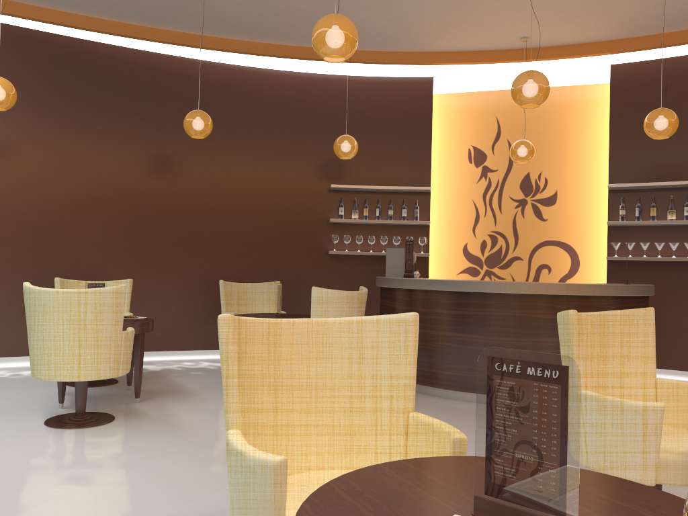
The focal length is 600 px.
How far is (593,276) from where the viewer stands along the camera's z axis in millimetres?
8075

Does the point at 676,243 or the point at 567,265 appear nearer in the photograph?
the point at 676,243

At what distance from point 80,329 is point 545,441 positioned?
3.68 meters

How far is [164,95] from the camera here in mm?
7417

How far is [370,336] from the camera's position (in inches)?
84.6

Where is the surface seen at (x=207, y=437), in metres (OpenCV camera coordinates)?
(-0.93, 1.22, 4.05)

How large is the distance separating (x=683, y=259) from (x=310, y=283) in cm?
447

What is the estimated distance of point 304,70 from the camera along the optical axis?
26.7ft

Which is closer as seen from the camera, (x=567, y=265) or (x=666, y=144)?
(x=666, y=144)

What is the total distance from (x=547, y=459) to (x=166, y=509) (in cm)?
227

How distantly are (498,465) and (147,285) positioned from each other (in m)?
6.72

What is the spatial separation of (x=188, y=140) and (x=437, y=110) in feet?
11.9

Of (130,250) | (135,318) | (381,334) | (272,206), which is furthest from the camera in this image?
(272,206)

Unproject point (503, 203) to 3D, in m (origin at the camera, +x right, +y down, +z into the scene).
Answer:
(2.26, -0.77, 8.46)

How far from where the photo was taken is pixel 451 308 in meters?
5.49

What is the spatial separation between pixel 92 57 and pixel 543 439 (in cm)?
734

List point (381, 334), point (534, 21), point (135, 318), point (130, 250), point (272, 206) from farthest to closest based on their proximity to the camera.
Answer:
point (272, 206)
point (130, 250)
point (534, 21)
point (135, 318)
point (381, 334)

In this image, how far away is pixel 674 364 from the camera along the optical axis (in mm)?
6961

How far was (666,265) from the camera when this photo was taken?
704 cm

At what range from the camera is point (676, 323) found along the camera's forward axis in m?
6.96

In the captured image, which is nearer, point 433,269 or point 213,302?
point 213,302

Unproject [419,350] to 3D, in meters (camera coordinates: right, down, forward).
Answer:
(0.72, 0.89, 5.71)

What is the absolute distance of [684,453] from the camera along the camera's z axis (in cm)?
239
